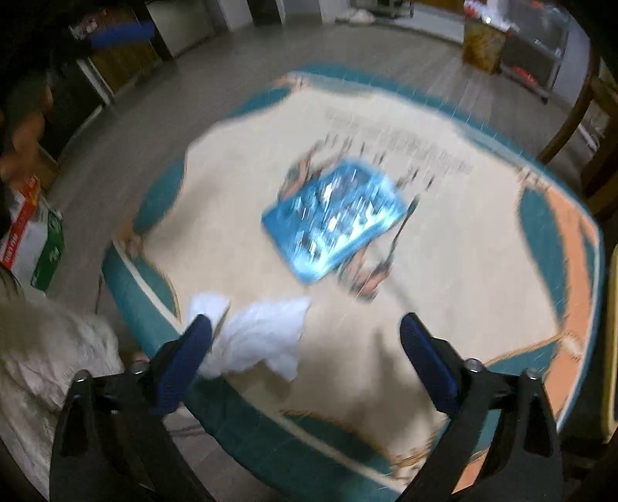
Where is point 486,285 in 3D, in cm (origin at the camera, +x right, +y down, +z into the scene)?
(13.2, 2.4, 13.7)

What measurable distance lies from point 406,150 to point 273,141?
13.1 centimetres

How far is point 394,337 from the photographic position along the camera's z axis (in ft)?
0.45

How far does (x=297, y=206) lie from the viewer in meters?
0.18

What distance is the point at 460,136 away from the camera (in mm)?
191

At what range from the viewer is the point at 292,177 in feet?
0.65

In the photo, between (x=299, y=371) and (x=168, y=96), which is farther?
(x=168, y=96)

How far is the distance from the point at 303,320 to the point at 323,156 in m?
0.14

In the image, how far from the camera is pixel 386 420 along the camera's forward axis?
0.11 m

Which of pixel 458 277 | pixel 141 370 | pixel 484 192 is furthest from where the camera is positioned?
pixel 484 192

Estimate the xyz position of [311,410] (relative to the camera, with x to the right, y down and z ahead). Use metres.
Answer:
(0.003, 0.099, 0.125)

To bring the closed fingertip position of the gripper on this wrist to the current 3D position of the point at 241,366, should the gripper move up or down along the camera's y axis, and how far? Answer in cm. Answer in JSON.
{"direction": "down", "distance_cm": 3.4}

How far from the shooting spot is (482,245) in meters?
0.15

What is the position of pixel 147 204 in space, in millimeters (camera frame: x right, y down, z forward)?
(-176, -54, 217)

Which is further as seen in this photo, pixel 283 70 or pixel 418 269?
pixel 283 70

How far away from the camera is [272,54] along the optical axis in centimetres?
87.5

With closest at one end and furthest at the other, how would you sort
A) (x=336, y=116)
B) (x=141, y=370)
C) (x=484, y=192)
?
(x=141, y=370) < (x=484, y=192) < (x=336, y=116)

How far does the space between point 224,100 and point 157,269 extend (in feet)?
2.65

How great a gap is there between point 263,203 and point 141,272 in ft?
0.43

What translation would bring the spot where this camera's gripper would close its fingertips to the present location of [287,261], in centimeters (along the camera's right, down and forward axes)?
(-1.4, -3.0, 3.3)

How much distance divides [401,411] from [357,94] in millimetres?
315

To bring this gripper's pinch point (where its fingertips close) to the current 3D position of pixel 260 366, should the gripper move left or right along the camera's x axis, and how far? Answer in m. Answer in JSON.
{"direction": "left", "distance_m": 0.031}

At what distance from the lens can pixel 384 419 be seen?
0.376ft

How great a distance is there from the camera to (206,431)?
0.400 ft

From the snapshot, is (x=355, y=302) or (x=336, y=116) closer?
(x=355, y=302)

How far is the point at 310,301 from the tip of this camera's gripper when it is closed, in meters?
0.03

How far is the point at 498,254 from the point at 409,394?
126 mm
